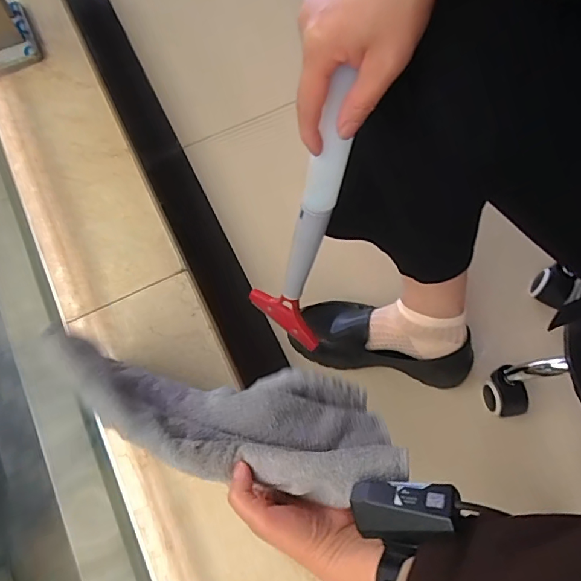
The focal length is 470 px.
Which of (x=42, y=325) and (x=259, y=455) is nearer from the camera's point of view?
(x=259, y=455)

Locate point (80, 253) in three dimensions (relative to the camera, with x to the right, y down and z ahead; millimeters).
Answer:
(-269, -47, 601)

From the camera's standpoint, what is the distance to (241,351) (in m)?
0.743

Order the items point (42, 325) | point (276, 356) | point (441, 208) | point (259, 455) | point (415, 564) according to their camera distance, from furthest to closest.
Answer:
point (276, 356), point (42, 325), point (441, 208), point (259, 455), point (415, 564)

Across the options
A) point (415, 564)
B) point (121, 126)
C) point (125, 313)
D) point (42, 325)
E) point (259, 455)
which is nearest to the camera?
point (415, 564)

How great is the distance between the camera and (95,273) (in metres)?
0.591

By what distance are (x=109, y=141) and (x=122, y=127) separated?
3.2 centimetres

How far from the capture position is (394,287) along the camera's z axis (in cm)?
63.7

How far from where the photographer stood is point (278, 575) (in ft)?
1.581

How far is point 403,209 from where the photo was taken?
448 mm

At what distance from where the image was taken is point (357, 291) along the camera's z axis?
25.80 inches

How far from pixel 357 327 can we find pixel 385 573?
0.338m

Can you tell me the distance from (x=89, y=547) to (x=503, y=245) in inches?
26.39

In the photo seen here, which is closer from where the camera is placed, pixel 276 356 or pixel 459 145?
pixel 459 145

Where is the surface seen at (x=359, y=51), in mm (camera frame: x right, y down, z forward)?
(41, -141, 278)

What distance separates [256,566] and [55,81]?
0.695m

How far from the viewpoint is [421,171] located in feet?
1.362

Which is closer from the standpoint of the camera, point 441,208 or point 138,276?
point 441,208

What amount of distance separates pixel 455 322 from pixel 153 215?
1.330 feet

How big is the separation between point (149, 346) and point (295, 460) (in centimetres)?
26.6

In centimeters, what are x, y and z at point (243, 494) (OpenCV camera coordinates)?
(-3.6, 15.9, 36.7)

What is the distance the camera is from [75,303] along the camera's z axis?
0.573 meters

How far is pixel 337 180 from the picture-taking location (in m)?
0.374
